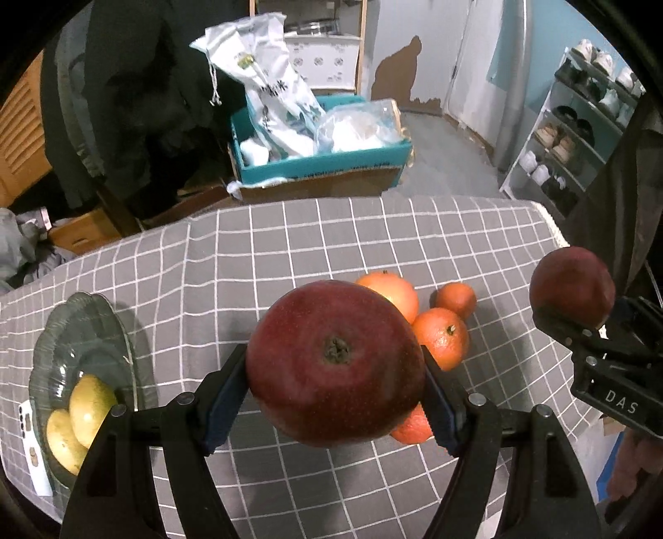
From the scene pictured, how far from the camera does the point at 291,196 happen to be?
1.527 feet

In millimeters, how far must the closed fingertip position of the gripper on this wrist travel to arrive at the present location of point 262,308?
128

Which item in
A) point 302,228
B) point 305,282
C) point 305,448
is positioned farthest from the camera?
point 302,228

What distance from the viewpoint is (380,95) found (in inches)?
50.88

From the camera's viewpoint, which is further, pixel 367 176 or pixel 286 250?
pixel 367 176

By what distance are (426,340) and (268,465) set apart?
0.17 metres

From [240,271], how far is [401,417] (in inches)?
8.66

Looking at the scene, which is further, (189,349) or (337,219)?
(337,219)

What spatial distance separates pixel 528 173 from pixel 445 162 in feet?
1.44

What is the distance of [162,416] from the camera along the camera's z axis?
0.186 feet

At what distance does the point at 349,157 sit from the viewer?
43.1cm

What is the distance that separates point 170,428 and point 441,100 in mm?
2034

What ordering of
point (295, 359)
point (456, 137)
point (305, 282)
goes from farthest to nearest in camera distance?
1. point (456, 137)
2. point (305, 282)
3. point (295, 359)

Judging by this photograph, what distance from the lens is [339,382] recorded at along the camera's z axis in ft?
0.23

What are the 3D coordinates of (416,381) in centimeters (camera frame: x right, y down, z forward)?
(3.0, 3.5, 7.9)

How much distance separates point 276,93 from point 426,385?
1.563 ft

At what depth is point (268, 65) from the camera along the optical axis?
364mm

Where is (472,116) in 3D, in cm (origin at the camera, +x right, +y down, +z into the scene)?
(95.9, -110.0, 125.5)

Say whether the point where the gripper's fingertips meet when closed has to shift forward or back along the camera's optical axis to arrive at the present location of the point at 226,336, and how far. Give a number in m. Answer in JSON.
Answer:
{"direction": "forward", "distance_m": 0.084}

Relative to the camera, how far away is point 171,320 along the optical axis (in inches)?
8.48

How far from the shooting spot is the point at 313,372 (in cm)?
7.2

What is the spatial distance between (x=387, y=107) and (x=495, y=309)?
39.3cm

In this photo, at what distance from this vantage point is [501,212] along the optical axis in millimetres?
329

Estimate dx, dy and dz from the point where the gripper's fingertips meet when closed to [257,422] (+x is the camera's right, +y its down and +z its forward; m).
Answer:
(-0.061, 0.085, 0.053)

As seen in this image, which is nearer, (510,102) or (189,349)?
(189,349)

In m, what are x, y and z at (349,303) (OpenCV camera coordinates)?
(0.006, 0.008, 0.084)

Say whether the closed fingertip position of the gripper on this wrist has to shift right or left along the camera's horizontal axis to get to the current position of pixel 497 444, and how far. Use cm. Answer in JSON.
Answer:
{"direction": "right", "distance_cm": 4.5}
